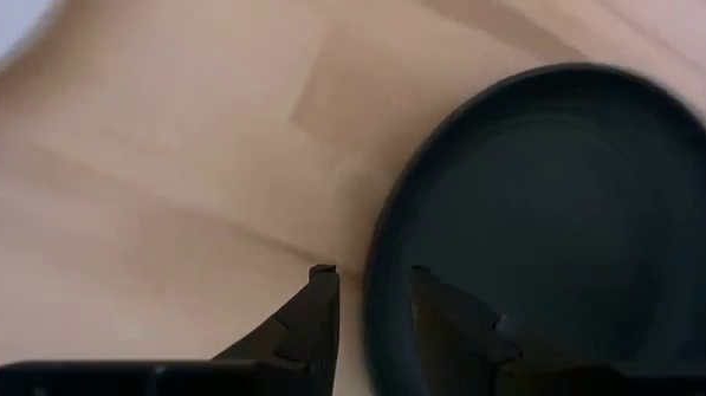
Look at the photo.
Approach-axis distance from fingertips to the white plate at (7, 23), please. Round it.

Approximately 5 cm.

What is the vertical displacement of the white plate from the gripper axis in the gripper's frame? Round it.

Just 7 cm up.

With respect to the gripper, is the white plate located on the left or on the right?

Left, as far as I can tell.

